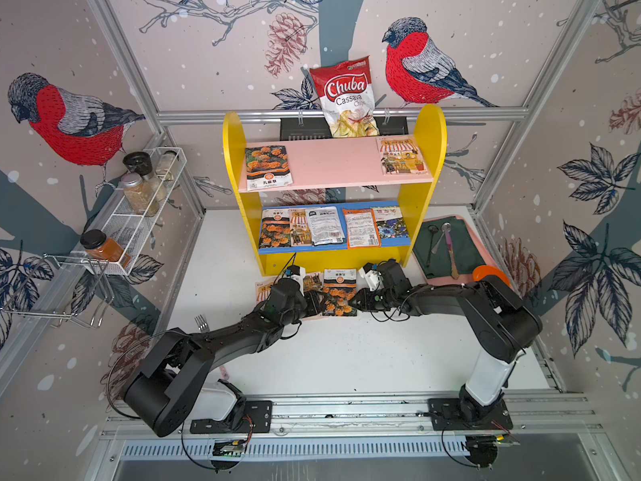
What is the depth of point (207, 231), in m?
1.185
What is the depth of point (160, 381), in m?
0.444
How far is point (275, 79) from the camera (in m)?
0.897
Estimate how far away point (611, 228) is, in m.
0.698
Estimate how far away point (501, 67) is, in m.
0.867
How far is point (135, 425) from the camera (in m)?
0.748
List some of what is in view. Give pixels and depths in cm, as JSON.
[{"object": "orange bordered seed bag", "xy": [360, 225], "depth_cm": 98.1}, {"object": "marigold seed bag", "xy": [267, 166], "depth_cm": 77.2}, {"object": "black lid spice jar", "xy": [136, 161], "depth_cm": 74.8}, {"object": "pale spice jar", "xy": [166, 169], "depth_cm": 85.3}, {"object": "tan spice jar", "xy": [138, 196], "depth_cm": 72.9}, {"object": "silver spoon", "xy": [446, 226], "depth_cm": 113.9}]
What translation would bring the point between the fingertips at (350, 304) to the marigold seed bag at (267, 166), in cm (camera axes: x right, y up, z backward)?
-23.5, 40.6, 16.9
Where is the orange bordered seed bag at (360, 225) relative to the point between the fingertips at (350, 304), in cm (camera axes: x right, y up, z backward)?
3.7, 25.4, -4.0
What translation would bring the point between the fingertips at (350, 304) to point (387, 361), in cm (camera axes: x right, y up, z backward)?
9.7, -14.3, 9.8
